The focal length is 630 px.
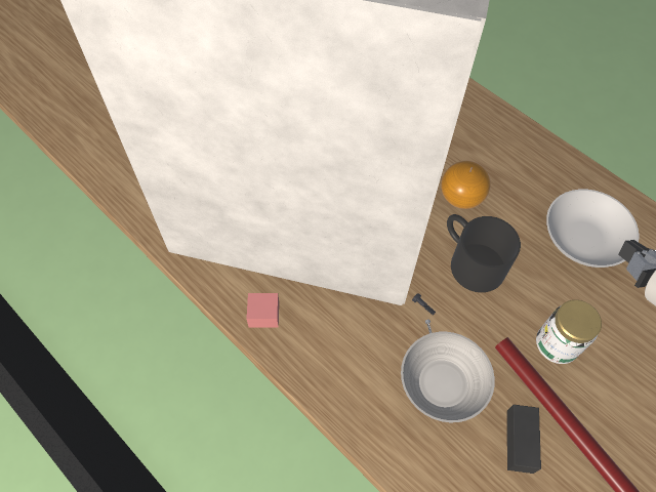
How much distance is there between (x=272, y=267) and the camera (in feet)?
3.190

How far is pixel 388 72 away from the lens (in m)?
0.569

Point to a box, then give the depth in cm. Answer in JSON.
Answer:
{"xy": [524, 439], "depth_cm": 84.4}

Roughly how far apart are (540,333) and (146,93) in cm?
63.4

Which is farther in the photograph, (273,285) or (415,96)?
(273,285)

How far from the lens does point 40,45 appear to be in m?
1.239

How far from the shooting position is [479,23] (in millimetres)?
501

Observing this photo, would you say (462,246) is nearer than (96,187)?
Yes

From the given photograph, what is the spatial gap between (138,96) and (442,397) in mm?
569

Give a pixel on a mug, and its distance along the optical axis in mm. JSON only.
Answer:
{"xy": [485, 248], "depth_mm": 1024}

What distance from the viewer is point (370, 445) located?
87.4 centimetres

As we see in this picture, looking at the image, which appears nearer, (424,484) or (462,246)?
(424,484)

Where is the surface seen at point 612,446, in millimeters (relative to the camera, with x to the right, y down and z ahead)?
(393, 277, 877)

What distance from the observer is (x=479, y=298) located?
0.984 meters

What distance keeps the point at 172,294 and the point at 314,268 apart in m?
0.903

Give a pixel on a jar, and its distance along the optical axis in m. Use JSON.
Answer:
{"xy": [569, 331], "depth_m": 0.856}

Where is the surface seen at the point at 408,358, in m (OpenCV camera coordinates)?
(0.114, 0.160, 0.902)

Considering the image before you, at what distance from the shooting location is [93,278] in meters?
1.762

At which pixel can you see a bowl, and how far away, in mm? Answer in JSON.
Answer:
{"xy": [447, 376], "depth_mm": 919}

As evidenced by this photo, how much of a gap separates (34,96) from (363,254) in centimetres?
72.6

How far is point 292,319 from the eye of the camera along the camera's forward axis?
3.162ft
